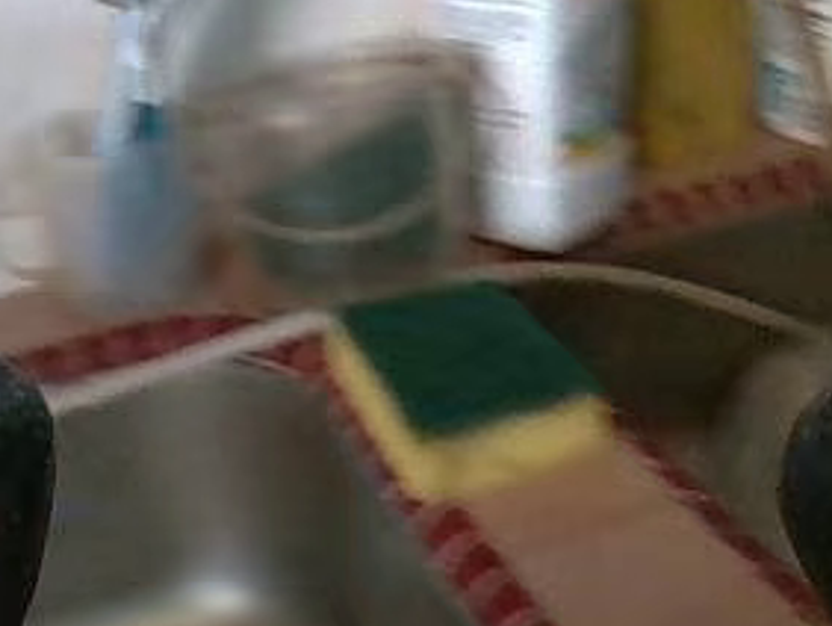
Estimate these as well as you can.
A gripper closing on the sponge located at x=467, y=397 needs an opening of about 73 mm.
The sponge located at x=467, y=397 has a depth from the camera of 398 mm.
